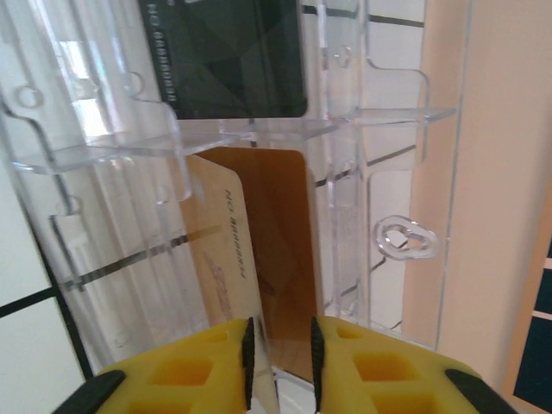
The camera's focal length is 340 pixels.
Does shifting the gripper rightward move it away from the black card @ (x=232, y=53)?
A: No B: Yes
B
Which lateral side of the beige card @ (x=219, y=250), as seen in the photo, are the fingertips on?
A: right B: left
A
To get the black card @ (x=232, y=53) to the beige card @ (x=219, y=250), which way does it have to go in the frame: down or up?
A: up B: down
B
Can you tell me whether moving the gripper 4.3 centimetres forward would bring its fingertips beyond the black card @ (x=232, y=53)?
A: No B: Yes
B
